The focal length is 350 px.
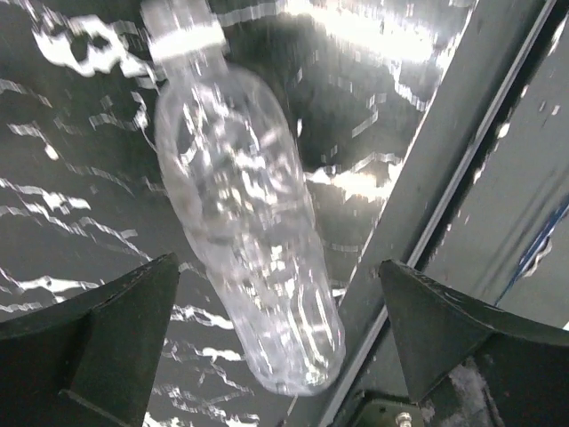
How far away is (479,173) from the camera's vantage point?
20.1 centimetres

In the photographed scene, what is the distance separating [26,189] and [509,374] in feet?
0.815

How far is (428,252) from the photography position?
22.9 centimetres

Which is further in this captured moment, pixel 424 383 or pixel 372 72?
pixel 372 72

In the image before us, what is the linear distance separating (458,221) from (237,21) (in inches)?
6.71

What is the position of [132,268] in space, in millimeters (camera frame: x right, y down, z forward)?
(-103, 35, 232)

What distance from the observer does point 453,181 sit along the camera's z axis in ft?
0.686

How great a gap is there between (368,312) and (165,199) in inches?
6.37

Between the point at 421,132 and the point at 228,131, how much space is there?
10.8 centimetres

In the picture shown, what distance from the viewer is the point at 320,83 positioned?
180 millimetres

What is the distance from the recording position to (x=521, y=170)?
0.653 feet

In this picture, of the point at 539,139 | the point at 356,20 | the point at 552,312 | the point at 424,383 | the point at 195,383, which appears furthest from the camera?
the point at 195,383

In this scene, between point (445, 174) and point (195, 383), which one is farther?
point (195, 383)

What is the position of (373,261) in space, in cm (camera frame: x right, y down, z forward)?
(5.9, 3.0, 23.3)

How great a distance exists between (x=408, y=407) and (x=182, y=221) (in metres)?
0.235

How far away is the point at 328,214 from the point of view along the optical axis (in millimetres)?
214

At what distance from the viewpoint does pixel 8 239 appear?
22.2 centimetres

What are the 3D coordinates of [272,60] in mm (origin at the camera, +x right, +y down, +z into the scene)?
(-7, -79, 175)

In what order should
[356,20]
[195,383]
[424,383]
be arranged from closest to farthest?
[424,383] < [356,20] < [195,383]

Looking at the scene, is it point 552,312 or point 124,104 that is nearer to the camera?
point 124,104

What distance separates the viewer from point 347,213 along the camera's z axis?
0.702 ft

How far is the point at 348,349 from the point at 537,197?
0.167 m

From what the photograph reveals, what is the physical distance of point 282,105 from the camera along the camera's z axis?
18.5cm
